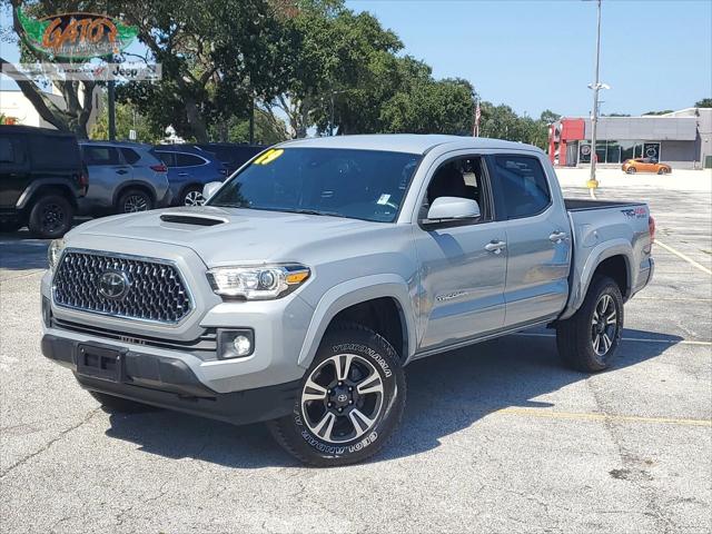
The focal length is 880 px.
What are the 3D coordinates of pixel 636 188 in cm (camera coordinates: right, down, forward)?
(1448, -404, 4553)

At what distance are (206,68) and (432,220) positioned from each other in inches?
1241

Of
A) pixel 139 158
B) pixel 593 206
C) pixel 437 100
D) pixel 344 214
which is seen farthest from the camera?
pixel 437 100

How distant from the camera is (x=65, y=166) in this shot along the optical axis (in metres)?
15.7

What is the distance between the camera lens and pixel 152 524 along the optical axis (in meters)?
4.14

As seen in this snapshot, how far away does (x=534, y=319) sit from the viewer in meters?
6.55

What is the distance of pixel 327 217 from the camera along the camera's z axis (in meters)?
5.41

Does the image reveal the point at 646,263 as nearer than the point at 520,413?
No

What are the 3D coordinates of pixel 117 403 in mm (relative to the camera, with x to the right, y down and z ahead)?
(-1549, 885, 5734)

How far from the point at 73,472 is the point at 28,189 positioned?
37.7 feet

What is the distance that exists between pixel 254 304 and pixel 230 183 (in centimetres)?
214

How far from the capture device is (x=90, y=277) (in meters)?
4.80

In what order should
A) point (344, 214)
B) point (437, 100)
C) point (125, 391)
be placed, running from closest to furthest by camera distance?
1. point (125, 391)
2. point (344, 214)
3. point (437, 100)

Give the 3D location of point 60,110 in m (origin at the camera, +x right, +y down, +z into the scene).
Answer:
(-8.99, -4.76, 26.88)

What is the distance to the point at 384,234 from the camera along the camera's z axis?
517cm

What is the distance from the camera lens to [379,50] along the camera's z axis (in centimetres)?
5697

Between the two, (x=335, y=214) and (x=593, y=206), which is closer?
(x=335, y=214)

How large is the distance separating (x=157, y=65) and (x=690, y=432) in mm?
28377

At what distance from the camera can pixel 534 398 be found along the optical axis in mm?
6547

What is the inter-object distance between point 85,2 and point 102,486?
2228 cm

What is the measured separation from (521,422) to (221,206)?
2.49 m

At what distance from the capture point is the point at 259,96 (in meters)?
35.6

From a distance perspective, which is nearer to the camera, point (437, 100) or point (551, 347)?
point (551, 347)
